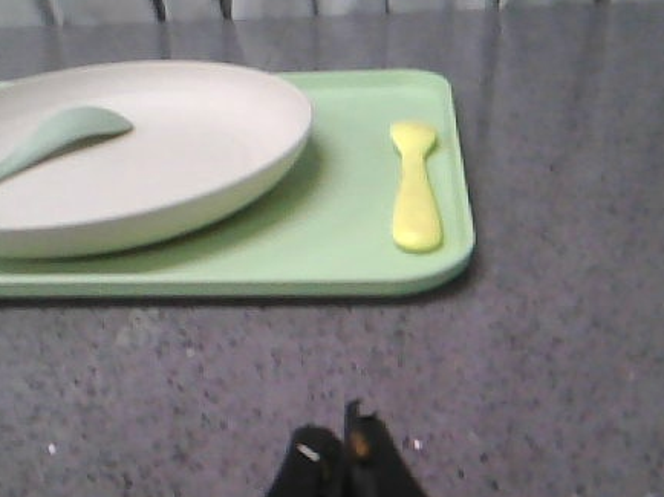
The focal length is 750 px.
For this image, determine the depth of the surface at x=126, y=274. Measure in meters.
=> 0.325 m
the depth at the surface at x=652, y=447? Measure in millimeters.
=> 225 mm
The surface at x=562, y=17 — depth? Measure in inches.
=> 26.0 in
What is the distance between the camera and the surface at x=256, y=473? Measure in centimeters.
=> 22.5 cm
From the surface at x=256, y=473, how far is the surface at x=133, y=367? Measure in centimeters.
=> 7.3 cm
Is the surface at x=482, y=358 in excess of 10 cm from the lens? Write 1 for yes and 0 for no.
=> 1
